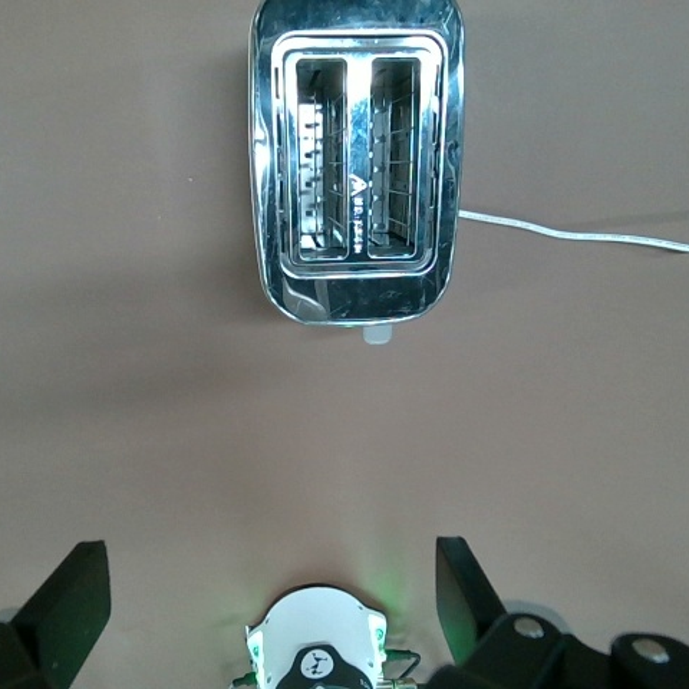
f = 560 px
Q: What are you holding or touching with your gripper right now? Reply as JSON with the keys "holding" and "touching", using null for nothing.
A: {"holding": null, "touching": null}
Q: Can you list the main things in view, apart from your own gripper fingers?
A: Shiny toaster, pale cord, white device with black front
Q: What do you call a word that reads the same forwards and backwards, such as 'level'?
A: A word that reads the same in both directions is called a palindrome.
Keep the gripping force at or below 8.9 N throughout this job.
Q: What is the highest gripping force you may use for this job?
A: The highest gripping force allowed is 8.9 N.
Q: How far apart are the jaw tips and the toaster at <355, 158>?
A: 30.8 cm
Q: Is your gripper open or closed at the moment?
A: Open
